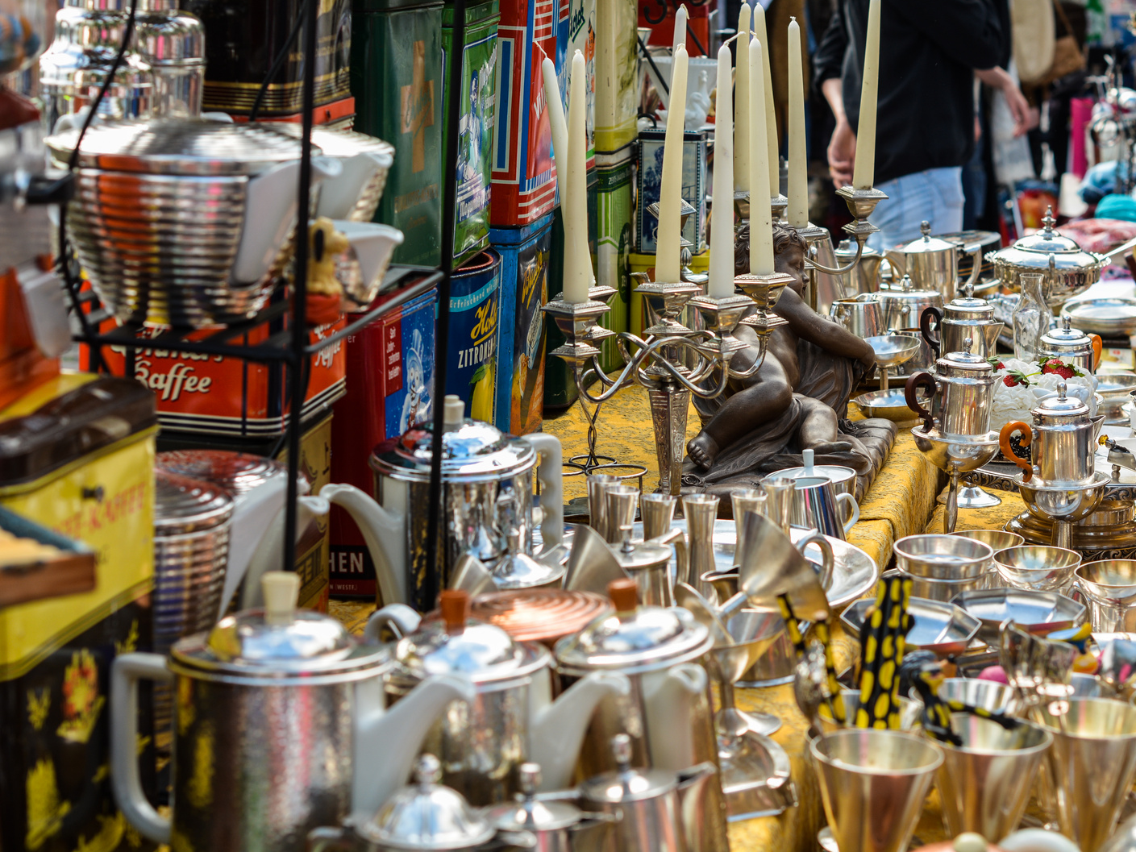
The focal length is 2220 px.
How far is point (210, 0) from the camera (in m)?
1.798
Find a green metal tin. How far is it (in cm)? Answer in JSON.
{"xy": [402, 108], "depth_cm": 200.1}
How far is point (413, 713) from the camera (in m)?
1.459
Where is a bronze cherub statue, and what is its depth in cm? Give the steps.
Pixel: (788, 392)
Opposite edges: (728, 502), (806, 242)
Span in the image = √((806 - 728)² + (502 - 242)²) = 271 px
True span ≈ 29.2 cm
Depth = focal length × true span / span in the image = 2220 × 29.2 / 271 = 239.2 cm
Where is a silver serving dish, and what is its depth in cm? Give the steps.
Pixel: (845, 561)
Opposite edges: (563, 538), (880, 574)
Span in the image = √((880 - 563)² + (574 - 538)²) = 319 px
True span ≈ 29.8 cm
Depth = focal length × true span / span in the image = 2220 × 29.8 / 319 = 207.4 cm
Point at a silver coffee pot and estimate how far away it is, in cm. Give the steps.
Pixel: (498, 700)
Opposite edges: (380, 611), (573, 765)
Span in the image = √((573 - 380)² + (765 - 611)²) = 247 px
True span ≈ 16.7 cm
Depth = focal length × true span / span in the image = 2220 × 16.7 / 247 = 150.1 cm
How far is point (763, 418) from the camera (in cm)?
233.4
